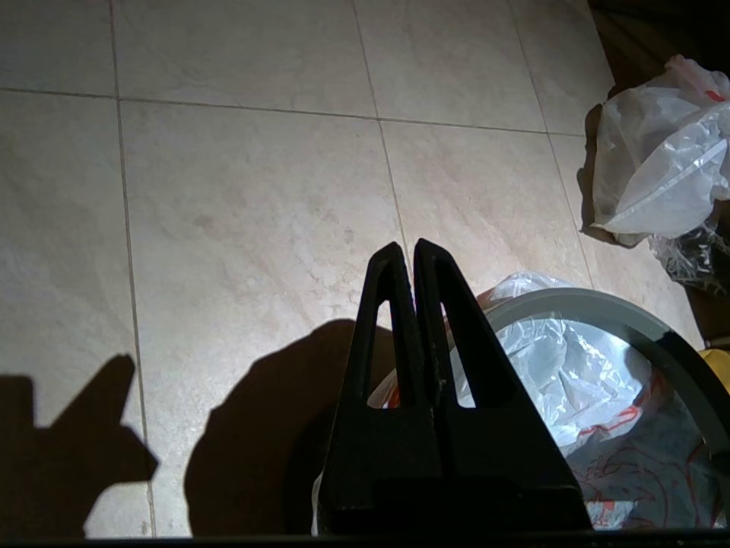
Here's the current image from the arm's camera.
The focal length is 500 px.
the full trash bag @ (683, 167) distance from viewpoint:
61 centimetres.
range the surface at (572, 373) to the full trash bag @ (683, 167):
49 centimetres.
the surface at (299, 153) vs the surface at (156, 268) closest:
The surface at (156, 268).
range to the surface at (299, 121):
60 centimetres.
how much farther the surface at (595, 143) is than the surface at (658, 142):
13 centimetres.
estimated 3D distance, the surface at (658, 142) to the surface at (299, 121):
49 centimetres.
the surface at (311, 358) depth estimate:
52 centimetres.
